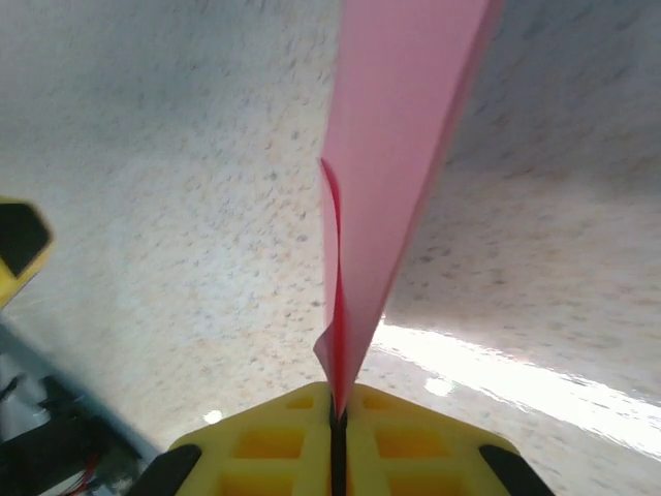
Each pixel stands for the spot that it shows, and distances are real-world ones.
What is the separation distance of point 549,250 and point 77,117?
14.69 inches

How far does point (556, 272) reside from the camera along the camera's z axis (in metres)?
0.152

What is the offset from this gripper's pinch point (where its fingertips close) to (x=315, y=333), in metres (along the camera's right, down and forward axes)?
(-0.011, 0.011, 0.135)

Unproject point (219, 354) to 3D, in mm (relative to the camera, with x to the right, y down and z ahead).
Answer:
(-79, 72, 284)

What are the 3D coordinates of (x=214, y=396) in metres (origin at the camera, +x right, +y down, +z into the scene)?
(-0.087, 0.106, 0.297)

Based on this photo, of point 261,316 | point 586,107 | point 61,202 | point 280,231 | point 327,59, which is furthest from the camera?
point 61,202

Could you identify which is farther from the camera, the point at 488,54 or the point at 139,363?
the point at 139,363

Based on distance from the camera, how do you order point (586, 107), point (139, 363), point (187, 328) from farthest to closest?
point (139, 363)
point (187, 328)
point (586, 107)

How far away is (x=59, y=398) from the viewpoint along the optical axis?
0.460m

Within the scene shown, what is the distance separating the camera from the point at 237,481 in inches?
2.23

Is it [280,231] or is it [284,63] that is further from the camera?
[280,231]

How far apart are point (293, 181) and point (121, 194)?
7.20 inches

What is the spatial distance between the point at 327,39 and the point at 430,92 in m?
0.059

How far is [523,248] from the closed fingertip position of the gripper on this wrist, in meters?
0.104

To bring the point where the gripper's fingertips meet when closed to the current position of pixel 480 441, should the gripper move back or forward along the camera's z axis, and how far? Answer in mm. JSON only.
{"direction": "back", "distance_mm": 30}

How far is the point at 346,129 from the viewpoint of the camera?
0.635ft

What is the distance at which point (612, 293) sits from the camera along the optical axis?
5.61 inches

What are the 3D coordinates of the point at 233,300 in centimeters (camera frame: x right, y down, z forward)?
(-6.4, 3.1, 26.4)

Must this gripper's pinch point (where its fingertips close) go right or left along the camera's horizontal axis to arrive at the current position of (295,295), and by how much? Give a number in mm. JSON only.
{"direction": "left", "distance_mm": 22}

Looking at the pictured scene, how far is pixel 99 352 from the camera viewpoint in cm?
39.9

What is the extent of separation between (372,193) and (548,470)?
5.53 inches

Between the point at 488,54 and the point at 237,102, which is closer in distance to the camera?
the point at 488,54

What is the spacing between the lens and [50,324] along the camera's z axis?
0.465m

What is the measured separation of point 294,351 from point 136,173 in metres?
0.184

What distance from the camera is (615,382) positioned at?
147 millimetres

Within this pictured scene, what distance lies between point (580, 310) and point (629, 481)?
6.6 cm

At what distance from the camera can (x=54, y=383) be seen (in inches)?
18.60
